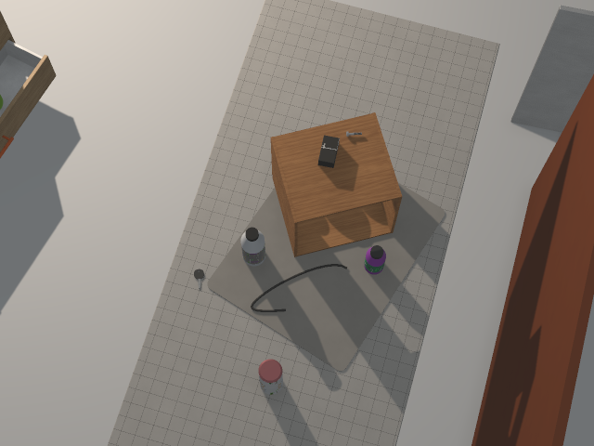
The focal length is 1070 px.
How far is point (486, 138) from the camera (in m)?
3.596
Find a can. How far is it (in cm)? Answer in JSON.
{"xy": [270, 376], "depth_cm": 233.3}
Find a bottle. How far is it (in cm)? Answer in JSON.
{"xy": [253, 247], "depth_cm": 245.3}
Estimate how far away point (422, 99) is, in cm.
272.3
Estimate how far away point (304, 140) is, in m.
2.421
